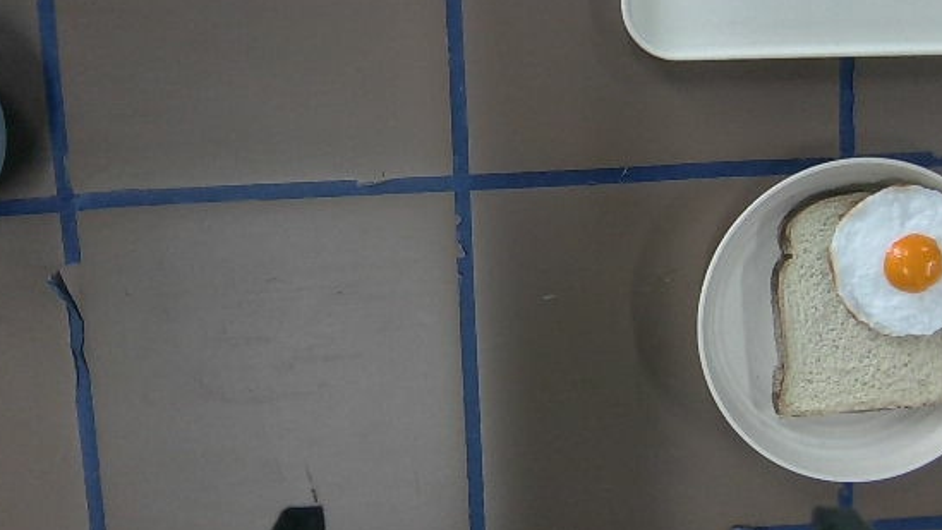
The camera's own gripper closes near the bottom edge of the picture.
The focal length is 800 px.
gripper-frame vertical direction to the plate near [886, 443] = down
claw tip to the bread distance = 0.381 metres
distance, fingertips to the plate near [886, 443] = 0.417 metres
